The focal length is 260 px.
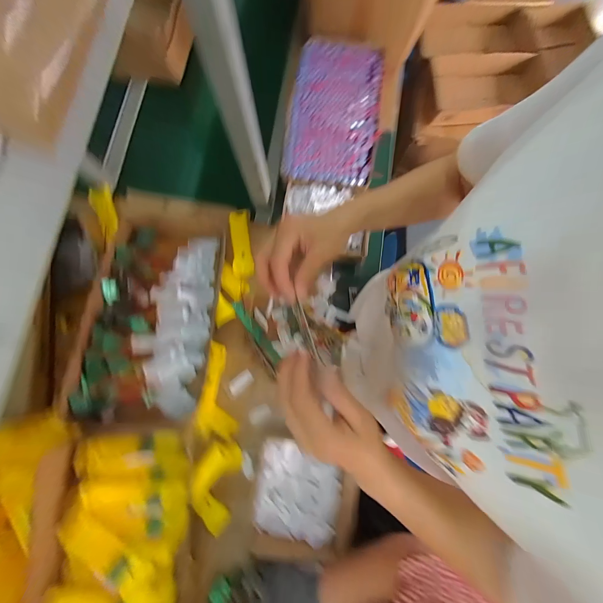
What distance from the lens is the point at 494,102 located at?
3.229ft

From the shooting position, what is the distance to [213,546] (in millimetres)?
538

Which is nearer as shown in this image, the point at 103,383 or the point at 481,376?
the point at 481,376

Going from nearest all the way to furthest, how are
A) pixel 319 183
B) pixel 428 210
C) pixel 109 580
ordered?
pixel 428 210
pixel 109 580
pixel 319 183

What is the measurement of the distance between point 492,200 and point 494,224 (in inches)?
0.78

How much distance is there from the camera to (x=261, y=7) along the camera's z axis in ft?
2.344

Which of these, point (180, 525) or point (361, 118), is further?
point (361, 118)

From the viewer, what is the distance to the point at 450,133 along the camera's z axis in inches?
37.58

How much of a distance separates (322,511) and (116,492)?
1.293 ft

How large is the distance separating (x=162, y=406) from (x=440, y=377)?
19.45 inches

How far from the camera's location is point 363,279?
652 millimetres

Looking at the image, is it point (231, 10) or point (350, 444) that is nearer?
point (350, 444)

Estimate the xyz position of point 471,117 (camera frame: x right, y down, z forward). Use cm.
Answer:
(58.1, -62.6, 90.3)

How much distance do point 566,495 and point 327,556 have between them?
0.529 m

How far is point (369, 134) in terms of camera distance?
0.660m

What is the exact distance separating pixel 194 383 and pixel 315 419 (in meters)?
0.384

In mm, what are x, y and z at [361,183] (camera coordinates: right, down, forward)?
(142, -281, 632)

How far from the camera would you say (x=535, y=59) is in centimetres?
89.7

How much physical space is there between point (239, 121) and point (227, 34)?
112 mm

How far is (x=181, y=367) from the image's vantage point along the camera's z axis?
20.23 inches

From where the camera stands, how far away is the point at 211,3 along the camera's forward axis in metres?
0.286

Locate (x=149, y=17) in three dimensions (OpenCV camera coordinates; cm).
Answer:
(-40.9, -76.1, 70.9)

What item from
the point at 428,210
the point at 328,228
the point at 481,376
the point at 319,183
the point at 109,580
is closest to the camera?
the point at 481,376
